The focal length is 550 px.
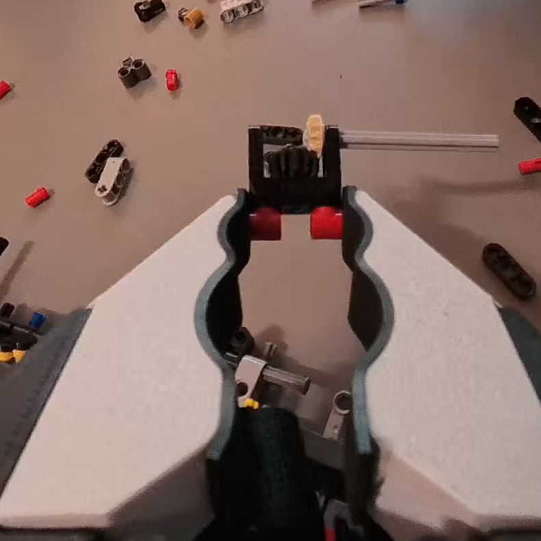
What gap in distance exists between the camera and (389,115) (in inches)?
9.29

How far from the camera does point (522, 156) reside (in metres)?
0.212

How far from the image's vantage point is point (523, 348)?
8.4 centimetres

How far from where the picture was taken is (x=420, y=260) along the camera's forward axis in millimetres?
104

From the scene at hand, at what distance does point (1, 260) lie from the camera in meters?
0.252

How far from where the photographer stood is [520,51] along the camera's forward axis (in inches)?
9.21

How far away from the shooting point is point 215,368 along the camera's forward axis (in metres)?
0.083

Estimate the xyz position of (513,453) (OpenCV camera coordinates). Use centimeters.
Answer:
(3.1, 2.3, 6.9)

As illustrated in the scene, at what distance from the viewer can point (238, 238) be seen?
12.6cm

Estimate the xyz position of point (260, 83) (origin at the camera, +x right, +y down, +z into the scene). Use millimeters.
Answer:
(-3, -91, 262)

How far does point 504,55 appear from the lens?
9.26 inches
